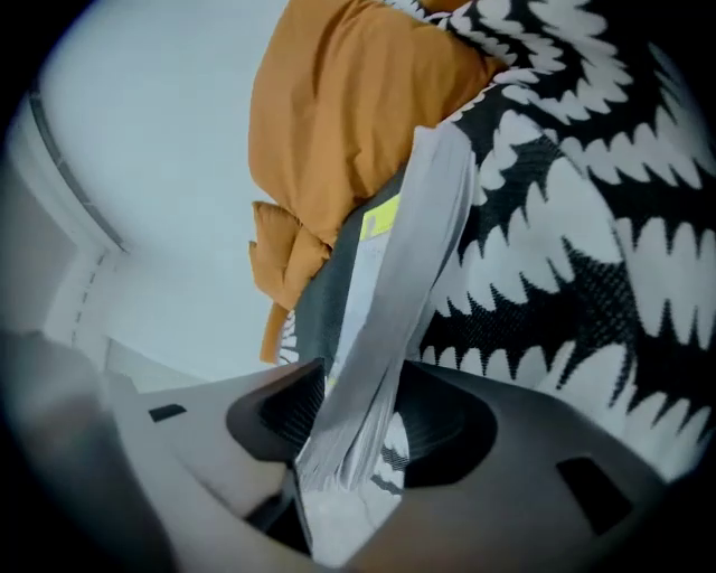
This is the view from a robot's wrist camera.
[request] What is the depth value of the point at (264, 217)?
A: 0.86 meters
B: 0.52 meters
[reply] B
[request] Tell me how far into the scene the point at (263, 280) sits, measured from the camera.
A: 0.98 meters
B: 1.42 meters
[reply] A
[request] distance from camera to the point at (265, 292)?
A: 2.04 meters
B: 3.50 meters
C: 1.19 meters
[reply] C
[request] distance camera the point at (232, 177)
A: 0.57 meters
B: 1.23 meters
C: 0.27 meters
D: 2.64 meters
[reply] A
